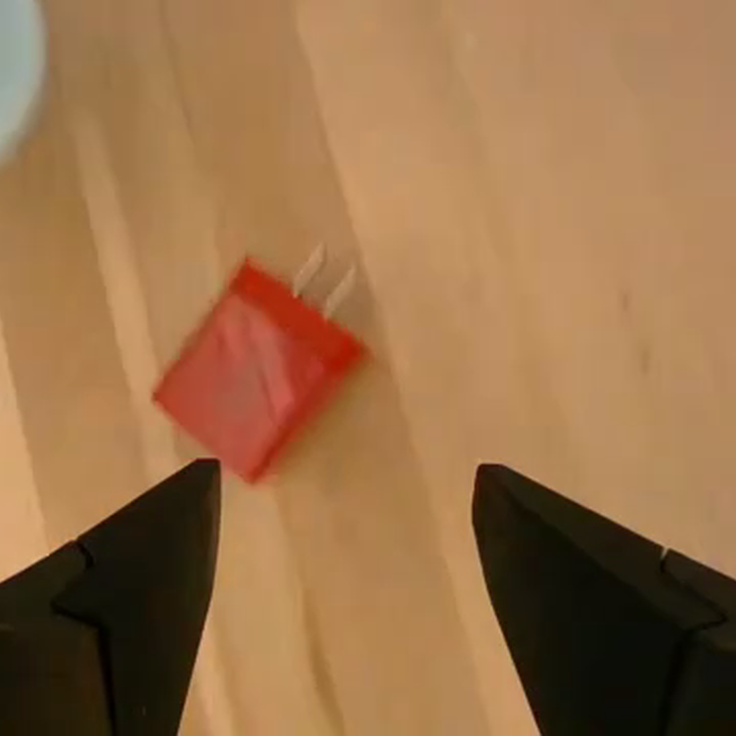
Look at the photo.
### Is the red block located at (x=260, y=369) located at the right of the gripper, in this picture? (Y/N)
N

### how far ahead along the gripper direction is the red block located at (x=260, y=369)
roughly 9.5 cm

